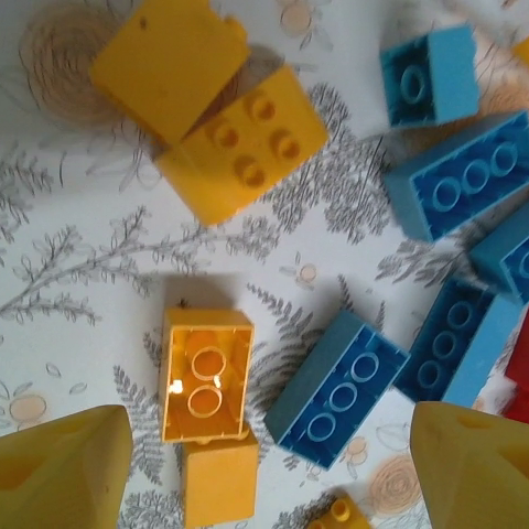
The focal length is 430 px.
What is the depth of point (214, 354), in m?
0.164
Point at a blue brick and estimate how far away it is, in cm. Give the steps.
Location: (353, 364)
Opposite edges: (290, 451), (376, 331)
Size in pixels = √((376 - 290)² + (451 - 331)²) = 148 px
Physical size ≈ 6.3 cm
Distance = focal length · physical size / size in pixels = 430 · 6.3 / 148 = 18.3 cm
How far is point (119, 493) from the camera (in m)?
0.087
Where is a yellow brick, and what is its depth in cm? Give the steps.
Location: (269, 131)
Opposite edges: (181, 197), (310, 103)
Size in pixels = √((310 - 181)² + (197 - 103)²) = 160 px
Physical size ≈ 5.9 cm
Distance = focal length · physical size / size in pixels = 430 · 5.9 / 160 = 15.9 cm
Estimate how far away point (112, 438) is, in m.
0.083
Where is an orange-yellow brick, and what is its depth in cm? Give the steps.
Location: (220, 467)
Opposite edges: (183, 476), (256, 476)
Size in pixels = 256 - 183 = 73 px
Physical size ≈ 3.2 cm
Distance = focal length · physical size / size in pixels = 430 · 3.2 / 73 = 18.8 cm
